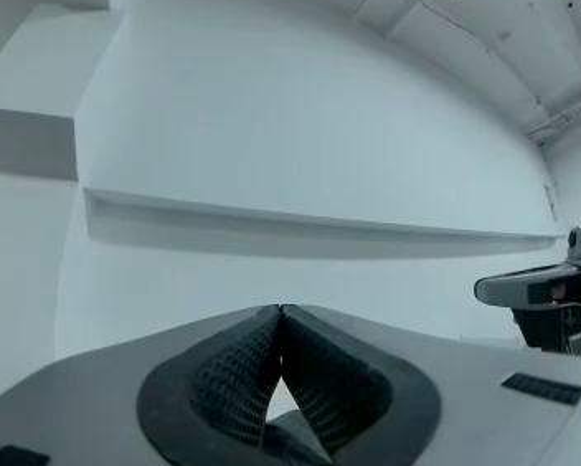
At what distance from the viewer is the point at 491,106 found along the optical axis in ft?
7.739

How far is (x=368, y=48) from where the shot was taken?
1484mm

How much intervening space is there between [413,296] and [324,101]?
116.0cm

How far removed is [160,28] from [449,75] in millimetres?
2654

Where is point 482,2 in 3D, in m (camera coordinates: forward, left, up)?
(1.308, -1.758, 1.915)

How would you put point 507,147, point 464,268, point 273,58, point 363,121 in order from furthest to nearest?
point 507,147 → point 464,268 → point 363,121 → point 273,58

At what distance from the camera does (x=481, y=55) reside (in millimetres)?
1737

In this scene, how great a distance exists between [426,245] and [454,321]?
54.0cm

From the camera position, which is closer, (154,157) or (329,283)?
(154,157)

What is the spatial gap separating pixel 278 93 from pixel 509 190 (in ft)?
7.618

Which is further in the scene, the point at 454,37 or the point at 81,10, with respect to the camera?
the point at 454,37

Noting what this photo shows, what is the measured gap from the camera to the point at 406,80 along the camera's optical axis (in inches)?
62.10

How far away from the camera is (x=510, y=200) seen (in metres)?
1.889

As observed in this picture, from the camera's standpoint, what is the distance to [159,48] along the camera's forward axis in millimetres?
833

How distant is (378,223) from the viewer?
3.769 ft

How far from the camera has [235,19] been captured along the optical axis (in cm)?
104.3

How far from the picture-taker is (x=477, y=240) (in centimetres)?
172.6

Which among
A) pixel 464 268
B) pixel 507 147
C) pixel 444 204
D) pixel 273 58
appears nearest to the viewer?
pixel 273 58

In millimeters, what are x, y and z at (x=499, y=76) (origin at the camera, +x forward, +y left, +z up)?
(1950, -2341, 1589)

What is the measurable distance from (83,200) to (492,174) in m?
2.751

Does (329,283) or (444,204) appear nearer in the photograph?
(329,283)

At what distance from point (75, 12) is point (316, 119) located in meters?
1.142

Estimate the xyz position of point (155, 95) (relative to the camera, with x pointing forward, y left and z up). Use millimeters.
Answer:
(802, 531, 526)
